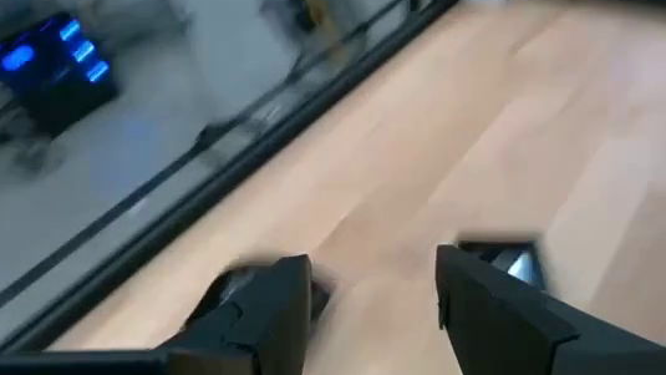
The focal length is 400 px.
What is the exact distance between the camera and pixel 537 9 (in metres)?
0.533

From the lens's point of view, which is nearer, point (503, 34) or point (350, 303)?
point (350, 303)

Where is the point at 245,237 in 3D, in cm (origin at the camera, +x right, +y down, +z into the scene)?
(-7.7, 4.4, 35.8)

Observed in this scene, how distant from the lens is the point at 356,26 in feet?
5.769

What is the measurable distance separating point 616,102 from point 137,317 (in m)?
0.481

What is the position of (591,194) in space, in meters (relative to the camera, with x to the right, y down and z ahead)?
(0.213, 0.006, 0.329)

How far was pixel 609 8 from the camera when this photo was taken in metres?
0.508

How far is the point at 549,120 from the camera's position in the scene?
0.394m

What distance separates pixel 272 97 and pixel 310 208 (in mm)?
1735

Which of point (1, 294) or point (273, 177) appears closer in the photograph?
point (273, 177)

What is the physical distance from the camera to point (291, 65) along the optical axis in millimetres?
2183

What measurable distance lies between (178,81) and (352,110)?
209.6cm

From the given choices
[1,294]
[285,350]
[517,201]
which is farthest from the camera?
[1,294]

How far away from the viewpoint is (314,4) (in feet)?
5.398

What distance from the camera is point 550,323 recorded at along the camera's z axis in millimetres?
63

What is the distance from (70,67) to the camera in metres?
2.104

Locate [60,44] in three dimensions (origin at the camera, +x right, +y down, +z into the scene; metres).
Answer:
(-1.389, -0.729, 2.032)

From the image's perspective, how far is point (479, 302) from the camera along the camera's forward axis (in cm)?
7.9

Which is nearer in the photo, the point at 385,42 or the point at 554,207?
the point at 554,207

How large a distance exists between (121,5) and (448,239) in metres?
3.330

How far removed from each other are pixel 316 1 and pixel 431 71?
1.326 metres

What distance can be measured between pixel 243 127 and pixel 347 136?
5.092 ft

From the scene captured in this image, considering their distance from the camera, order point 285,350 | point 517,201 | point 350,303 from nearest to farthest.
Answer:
point 285,350, point 350,303, point 517,201
